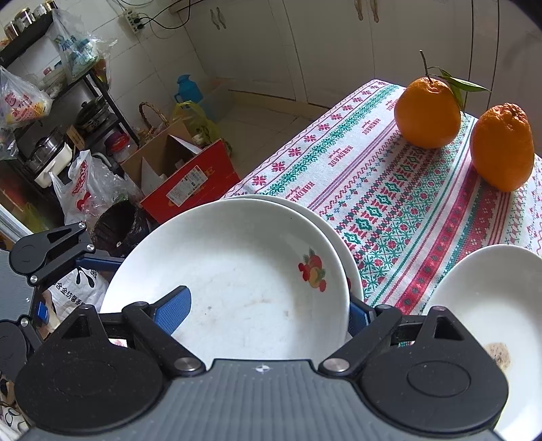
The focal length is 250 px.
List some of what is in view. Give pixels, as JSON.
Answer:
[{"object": "stained plate", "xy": [491, 288]}]

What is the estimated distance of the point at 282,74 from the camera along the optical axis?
1096 mm

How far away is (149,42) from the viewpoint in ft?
3.620

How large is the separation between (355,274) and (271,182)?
149mm

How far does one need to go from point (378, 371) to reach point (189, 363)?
0.047 m

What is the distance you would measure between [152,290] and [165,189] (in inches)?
22.38

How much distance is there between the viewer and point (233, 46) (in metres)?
1.122

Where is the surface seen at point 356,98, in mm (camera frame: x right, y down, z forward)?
(136, -193, 310)

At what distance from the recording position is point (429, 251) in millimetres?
175

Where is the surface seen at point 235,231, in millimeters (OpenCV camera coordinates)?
(-20, -1, 182)

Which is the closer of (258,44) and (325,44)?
(325,44)

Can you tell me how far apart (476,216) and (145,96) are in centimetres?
169.7

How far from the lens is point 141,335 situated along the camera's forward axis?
67 millimetres

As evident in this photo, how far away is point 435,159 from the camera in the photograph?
0.221 m

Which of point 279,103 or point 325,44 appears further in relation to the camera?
point 279,103

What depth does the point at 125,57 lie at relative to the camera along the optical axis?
107.0cm

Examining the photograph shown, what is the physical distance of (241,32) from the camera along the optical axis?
39.30 inches
